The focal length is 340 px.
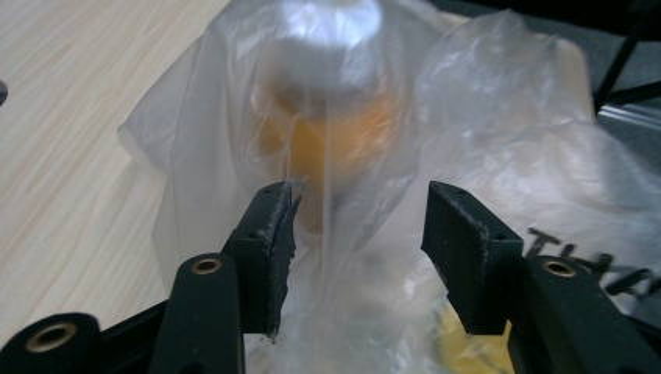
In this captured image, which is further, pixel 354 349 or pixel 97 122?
pixel 97 122

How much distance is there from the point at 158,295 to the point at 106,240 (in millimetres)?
55

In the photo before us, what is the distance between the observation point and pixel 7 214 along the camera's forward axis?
0.232m

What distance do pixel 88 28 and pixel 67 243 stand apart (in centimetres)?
22.3

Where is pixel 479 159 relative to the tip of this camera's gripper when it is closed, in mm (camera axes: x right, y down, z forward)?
(94, -27, 121)

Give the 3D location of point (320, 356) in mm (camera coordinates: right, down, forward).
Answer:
(-6, 98, 196)

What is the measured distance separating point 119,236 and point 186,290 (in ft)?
0.677

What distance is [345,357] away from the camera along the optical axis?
197 millimetres

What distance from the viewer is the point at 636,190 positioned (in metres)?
0.207

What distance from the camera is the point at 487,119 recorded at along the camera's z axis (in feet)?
0.799

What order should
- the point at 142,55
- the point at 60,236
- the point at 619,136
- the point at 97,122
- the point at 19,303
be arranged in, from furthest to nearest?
the point at 619,136, the point at 142,55, the point at 97,122, the point at 60,236, the point at 19,303

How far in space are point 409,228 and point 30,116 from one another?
0.311 m

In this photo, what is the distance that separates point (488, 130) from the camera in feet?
0.791

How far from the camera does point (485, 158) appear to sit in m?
0.234

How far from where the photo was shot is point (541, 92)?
250mm

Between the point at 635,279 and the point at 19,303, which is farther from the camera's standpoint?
the point at 19,303

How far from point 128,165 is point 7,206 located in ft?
0.267

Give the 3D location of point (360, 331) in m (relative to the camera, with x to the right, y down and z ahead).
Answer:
(0.018, 0.086, 0.201)

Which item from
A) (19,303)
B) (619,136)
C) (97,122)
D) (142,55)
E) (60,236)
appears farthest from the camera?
(619,136)

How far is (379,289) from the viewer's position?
0.679 feet

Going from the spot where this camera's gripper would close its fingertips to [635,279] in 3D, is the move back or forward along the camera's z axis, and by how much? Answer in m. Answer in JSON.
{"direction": "forward", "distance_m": 0.061}

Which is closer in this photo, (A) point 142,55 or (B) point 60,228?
(B) point 60,228

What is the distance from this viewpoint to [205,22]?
339 mm

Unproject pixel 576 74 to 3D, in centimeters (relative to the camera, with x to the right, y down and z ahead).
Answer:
(24.5, -11.3, 33.5)

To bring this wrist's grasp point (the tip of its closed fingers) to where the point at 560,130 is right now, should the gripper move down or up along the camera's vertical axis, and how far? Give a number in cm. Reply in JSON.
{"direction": "up", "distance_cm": 4.6}

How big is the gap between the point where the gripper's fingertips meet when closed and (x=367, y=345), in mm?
121

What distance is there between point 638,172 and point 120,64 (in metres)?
0.408
